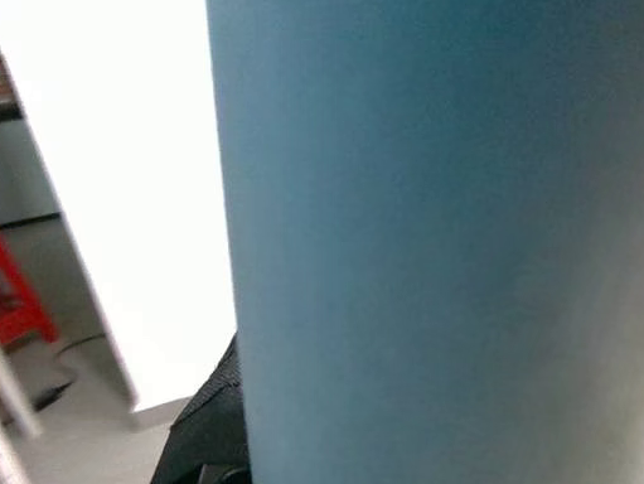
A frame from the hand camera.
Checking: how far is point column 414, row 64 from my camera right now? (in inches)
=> approximately 1.4 inches
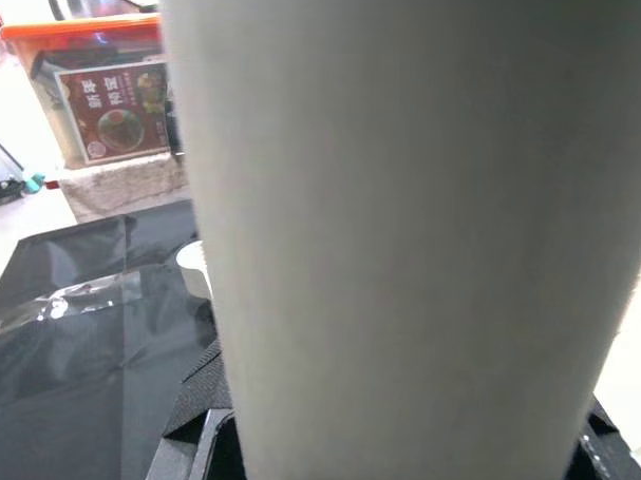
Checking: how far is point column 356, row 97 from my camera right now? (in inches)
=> approximately 1.4 inches
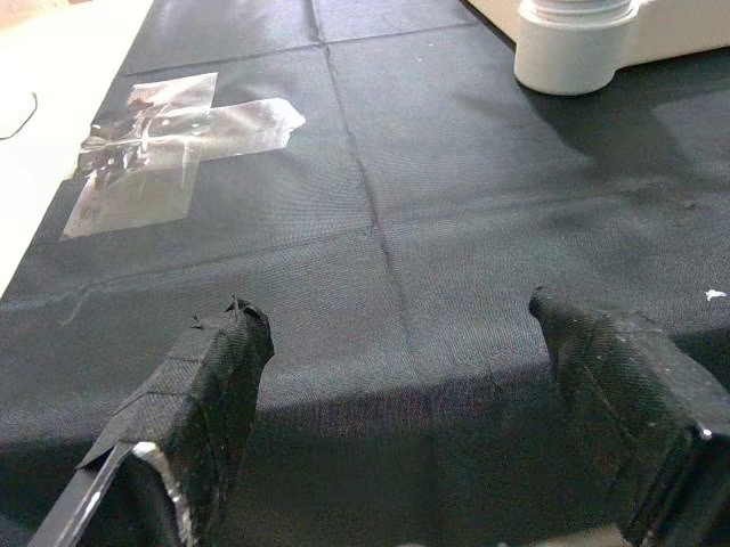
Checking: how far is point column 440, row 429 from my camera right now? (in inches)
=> approximately 5.7 inches
